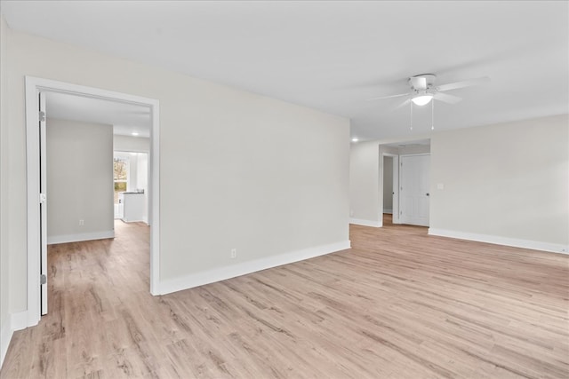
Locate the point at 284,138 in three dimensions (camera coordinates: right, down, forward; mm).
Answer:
(7, -793, 4402)

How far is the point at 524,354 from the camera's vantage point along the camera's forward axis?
213 cm

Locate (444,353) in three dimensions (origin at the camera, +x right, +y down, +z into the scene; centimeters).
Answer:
(119, 122, 212)

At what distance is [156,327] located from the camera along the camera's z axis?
2482mm

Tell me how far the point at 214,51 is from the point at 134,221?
747cm

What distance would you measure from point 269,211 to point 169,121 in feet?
6.04

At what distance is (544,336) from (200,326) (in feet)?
9.51

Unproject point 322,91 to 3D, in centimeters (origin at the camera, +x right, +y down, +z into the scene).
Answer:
(51, -132, 388)

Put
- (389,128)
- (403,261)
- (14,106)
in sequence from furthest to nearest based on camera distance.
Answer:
(389,128)
(403,261)
(14,106)

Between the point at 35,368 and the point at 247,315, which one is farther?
the point at 247,315

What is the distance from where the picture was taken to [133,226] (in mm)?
7836

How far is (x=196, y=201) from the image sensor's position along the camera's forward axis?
11.3 feet

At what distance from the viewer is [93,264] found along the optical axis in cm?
435

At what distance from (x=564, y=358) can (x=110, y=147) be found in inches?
298

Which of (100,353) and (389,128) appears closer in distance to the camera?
(100,353)

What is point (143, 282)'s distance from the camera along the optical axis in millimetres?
3564

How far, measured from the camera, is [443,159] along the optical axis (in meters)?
6.71

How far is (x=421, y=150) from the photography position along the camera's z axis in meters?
8.54

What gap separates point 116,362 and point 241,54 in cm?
274

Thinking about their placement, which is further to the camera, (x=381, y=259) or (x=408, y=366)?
(x=381, y=259)

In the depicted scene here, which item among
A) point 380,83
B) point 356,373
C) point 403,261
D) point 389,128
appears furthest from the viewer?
point 389,128

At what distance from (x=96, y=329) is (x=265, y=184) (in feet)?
8.28

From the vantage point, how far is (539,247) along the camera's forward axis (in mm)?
5402
